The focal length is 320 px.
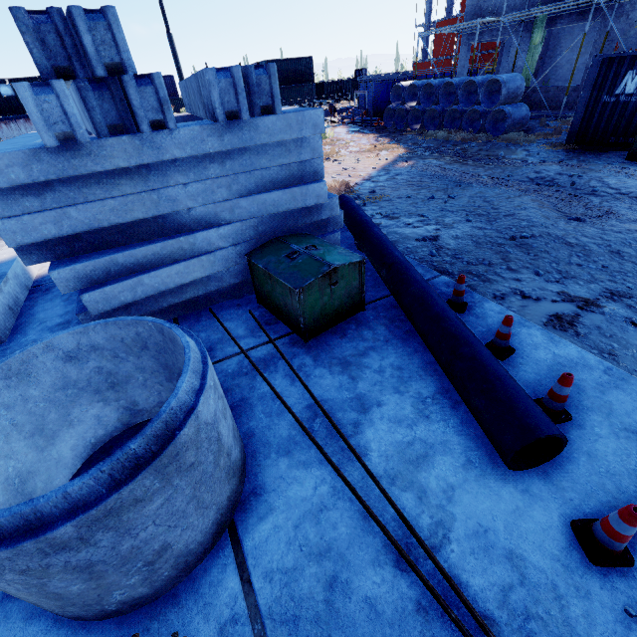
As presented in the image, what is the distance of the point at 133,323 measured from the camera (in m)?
2.62

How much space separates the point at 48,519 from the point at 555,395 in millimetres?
3612

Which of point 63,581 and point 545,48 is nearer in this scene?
point 63,581

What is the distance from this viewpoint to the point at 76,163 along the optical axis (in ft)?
11.1

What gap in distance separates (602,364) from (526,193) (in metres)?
5.87

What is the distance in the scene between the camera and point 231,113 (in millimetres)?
3793

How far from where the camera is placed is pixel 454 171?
32.5 feet

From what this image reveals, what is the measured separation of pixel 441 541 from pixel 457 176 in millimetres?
9661

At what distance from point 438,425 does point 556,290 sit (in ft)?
10.3

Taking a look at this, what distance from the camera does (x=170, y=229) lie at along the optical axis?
4246 mm

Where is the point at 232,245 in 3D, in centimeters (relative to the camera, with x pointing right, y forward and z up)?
(-125, 462, 106)

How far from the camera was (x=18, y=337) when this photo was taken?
476 cm

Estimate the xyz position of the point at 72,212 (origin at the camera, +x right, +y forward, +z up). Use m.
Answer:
(-2.82, 3.64, 1.21)

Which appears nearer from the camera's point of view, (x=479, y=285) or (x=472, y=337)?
(x=472, y=337)

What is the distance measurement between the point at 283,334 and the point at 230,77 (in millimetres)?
3059

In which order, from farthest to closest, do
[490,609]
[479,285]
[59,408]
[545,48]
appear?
[545,48]
[479,285]
[59,408]
[490,609]

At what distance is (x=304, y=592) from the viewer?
2.09 m

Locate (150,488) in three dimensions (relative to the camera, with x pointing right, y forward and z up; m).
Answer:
(-0.90, 1.70, -0.91)

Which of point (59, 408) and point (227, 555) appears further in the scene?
point (59, 408)

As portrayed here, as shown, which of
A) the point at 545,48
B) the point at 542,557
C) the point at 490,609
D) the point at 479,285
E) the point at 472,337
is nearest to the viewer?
the point at 490,609

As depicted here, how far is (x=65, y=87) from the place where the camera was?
300cm

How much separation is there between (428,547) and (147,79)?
4.98 meters

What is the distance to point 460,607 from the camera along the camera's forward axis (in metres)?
1.97
